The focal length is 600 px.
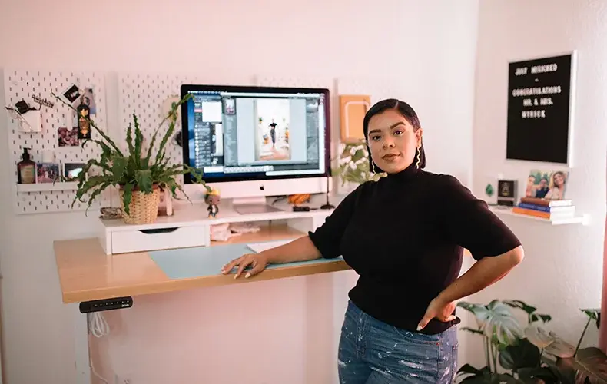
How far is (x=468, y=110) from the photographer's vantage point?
118 inches

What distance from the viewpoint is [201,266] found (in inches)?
73.6

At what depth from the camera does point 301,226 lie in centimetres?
246

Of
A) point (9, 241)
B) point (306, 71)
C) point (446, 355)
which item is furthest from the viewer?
point (306, 71)

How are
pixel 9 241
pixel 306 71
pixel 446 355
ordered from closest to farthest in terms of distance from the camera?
pixel 446 355 → pixel 9 241 → pixel 306 71

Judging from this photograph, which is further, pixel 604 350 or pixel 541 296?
pixel 541 296

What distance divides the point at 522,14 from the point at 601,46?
445 millimetres

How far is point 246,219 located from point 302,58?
0.80 meters

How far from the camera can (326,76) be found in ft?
8.80

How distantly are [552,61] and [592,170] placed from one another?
49 centimetres

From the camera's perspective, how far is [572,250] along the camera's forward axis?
251cm

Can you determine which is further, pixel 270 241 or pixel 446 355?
pixel 270 241

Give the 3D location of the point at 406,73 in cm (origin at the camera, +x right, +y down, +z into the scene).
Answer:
(49, -57, 288)

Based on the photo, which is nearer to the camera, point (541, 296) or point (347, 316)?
point (347, 316)

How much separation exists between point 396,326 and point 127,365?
127cm

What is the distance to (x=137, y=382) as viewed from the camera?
2398mm

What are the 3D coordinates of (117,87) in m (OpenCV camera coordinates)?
(-0.71, -0.40, 2.29)

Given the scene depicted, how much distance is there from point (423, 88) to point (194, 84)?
3.97 ft

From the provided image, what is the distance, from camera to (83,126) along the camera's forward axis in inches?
88.4

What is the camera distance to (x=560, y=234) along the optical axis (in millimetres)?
2551

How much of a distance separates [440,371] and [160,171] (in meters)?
1.12

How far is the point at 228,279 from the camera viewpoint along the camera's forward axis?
178cm

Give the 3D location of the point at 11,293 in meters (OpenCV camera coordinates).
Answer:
(-1.07, 0.37, 2.21)
